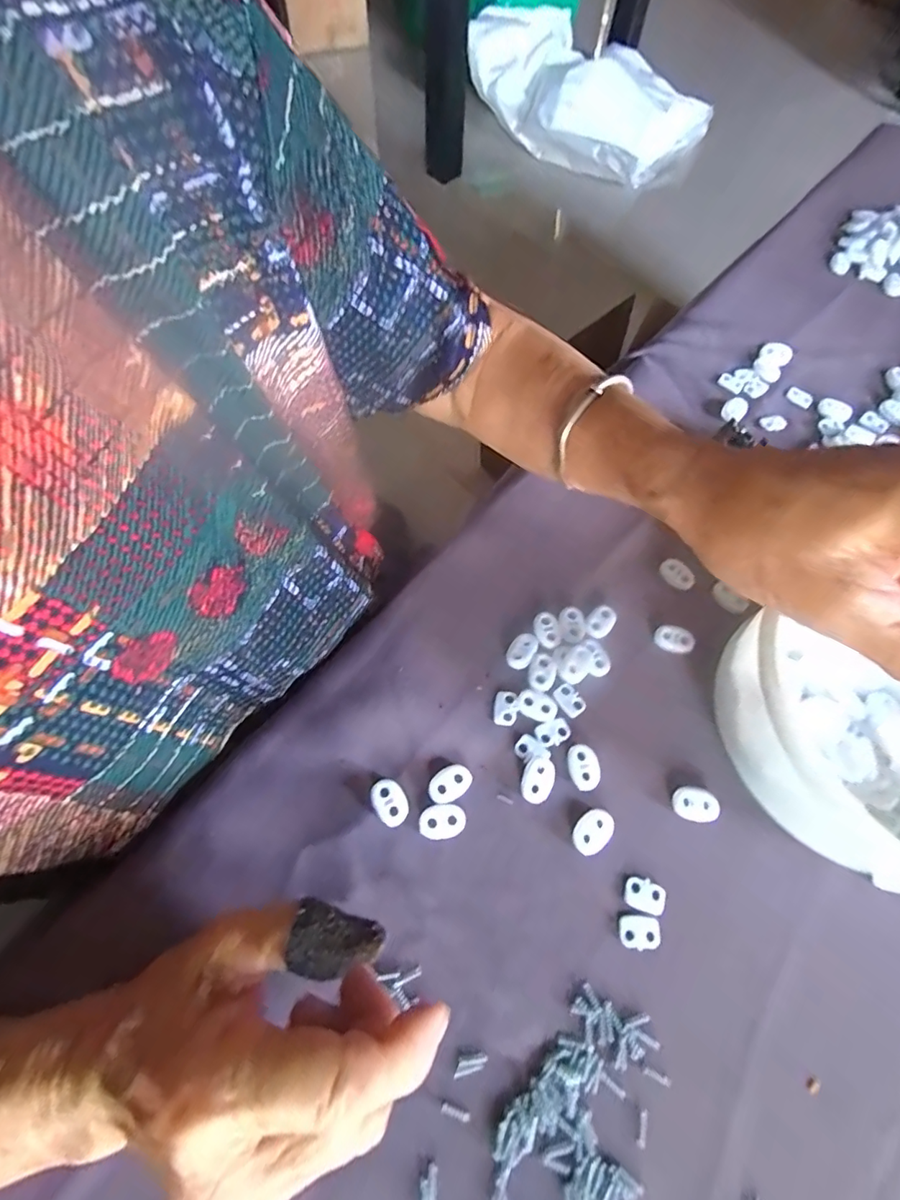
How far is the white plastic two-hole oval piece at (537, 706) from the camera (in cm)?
27.5
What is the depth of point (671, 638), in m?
0.29
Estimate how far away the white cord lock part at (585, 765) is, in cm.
26.2
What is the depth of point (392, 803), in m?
0.25
